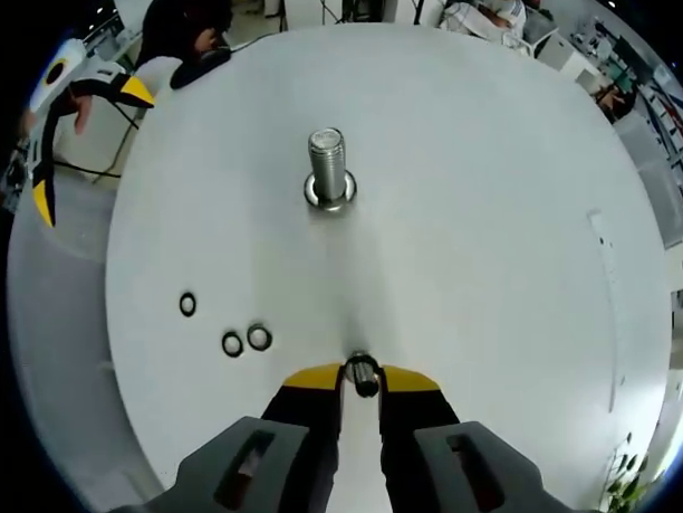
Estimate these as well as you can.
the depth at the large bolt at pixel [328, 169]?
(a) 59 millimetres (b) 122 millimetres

b

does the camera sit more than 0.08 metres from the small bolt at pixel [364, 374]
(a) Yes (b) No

a

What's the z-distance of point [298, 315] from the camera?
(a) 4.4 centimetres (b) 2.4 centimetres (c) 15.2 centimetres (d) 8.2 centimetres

c

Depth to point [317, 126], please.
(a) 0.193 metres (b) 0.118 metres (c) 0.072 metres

a

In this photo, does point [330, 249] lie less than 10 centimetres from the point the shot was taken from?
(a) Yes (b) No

b

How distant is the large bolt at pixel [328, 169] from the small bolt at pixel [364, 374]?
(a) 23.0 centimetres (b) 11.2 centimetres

b

